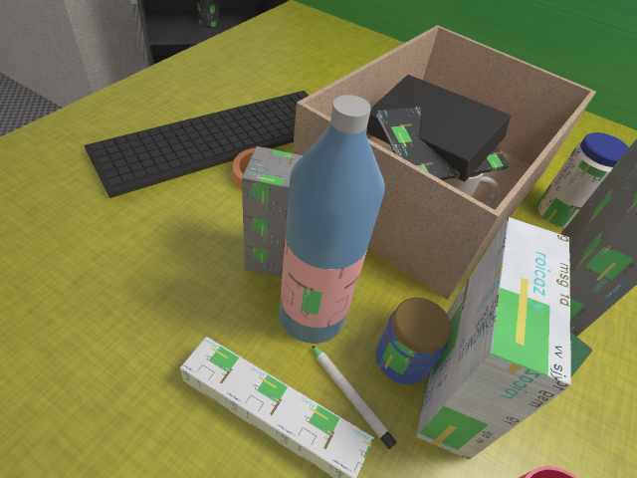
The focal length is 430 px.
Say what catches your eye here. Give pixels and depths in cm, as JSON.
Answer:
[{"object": "bottle", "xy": [329, 224], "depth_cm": 38.0}, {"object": "jar", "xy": [413, 341], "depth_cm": 45.6}, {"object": "keyboard", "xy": [192, 143], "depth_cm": 74.8}]

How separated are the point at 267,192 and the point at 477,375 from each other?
28.3 cm

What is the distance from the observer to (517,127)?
0.816 metres

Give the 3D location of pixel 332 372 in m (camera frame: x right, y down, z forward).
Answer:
(0.017, 0.158, 0.511)

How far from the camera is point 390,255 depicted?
2.094ft

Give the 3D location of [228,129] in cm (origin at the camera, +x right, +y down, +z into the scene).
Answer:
(-16.3, -19.8, 78.8)

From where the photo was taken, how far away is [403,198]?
0.561 m

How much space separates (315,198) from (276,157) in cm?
15.7

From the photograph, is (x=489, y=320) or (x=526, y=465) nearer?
(x=489, y=320)

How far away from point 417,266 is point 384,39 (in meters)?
0.771

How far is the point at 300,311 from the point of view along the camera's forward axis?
0.497 m

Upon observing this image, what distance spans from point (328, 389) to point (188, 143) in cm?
47.8

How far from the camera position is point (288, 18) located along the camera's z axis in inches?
45.63

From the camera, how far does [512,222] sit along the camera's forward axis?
42.9 centimetres

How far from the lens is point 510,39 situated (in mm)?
1002

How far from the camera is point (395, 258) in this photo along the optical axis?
24.99 inches

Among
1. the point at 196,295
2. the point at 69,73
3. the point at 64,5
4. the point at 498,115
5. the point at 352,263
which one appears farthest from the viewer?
the point at 69,73

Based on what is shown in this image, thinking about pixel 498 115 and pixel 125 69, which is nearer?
pixel 498 115
